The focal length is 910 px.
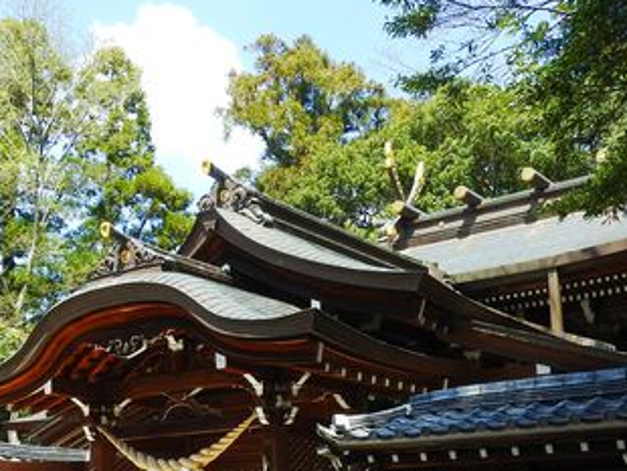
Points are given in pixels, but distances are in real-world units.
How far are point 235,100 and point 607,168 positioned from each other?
25603 mm

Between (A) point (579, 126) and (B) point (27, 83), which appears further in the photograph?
(B) point (27, 83)

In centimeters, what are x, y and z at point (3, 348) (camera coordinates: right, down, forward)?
(-782, 282, 2213)

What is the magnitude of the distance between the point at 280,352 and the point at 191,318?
1.29m

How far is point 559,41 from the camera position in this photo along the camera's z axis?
22.1 feet

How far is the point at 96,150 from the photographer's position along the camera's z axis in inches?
1131

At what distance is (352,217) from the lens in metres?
26.7

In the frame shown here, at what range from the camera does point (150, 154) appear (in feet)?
96.5

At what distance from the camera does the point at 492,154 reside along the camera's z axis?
82.7 ft

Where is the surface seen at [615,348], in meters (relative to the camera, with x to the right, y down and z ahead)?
(4.12, 1.59, 13.07)

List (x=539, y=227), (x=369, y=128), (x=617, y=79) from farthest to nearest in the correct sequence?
(x=369, y=128), (x=539, y=227), (x=617, y=79)

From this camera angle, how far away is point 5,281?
2654 cm

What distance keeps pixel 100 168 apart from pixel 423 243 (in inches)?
523

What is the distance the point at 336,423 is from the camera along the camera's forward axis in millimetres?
8302

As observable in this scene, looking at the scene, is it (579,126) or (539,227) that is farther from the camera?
(539,227)

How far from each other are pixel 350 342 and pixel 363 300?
183 centimetres

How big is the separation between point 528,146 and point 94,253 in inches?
490

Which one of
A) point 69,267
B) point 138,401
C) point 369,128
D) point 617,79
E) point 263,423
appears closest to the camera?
point 617,79

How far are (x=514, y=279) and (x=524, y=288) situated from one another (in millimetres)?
189

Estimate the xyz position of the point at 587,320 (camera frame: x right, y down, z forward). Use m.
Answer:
(4.04, 1.30, 14.13)

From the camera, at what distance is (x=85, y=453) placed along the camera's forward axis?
14.1m

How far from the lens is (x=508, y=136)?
2383 cm
